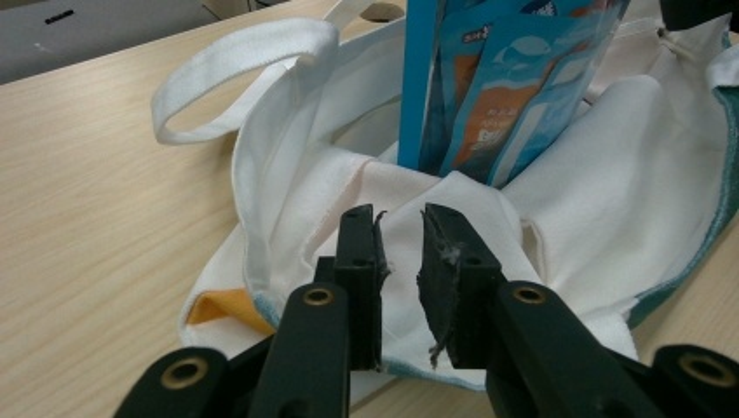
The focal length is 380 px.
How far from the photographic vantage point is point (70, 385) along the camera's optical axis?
0.16 m

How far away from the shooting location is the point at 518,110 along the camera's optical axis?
6.09 inches

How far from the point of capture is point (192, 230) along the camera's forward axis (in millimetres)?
215

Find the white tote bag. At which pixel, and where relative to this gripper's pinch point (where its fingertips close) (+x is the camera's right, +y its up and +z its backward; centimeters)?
(610,164), offset (10.5, 2.9, -6.5)

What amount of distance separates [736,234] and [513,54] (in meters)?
0.20

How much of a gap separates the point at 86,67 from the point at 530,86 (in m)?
0.36

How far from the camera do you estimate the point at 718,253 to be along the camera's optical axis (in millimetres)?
211

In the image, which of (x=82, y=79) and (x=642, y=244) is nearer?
(x=642, y=244)

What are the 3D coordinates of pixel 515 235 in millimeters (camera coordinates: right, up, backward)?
(58, -11, -150)

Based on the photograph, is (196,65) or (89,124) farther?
(89,124)

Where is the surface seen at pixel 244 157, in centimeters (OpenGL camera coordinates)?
(-5.2, 2.2, -15.8)

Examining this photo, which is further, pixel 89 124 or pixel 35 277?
pixel 89 124

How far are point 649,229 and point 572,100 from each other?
7.3 cm

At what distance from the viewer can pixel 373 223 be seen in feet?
0.33

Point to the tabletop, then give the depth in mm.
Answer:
(96, 201), 227 mm

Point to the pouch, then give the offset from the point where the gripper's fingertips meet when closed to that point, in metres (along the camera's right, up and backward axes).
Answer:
[506,79], offset (0.042, 0.056, -0.028)

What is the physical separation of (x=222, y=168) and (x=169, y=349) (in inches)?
4.69

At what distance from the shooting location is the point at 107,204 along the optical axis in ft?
0.74

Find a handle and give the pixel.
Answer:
(236, 70)

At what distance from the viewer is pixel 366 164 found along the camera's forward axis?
0.17m

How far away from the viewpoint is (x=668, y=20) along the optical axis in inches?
9.48
